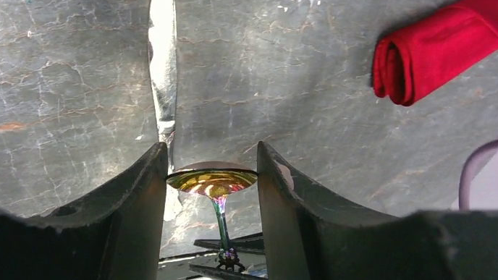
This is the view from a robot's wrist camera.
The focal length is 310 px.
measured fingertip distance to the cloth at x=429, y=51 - 10 in
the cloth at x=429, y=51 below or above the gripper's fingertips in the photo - above
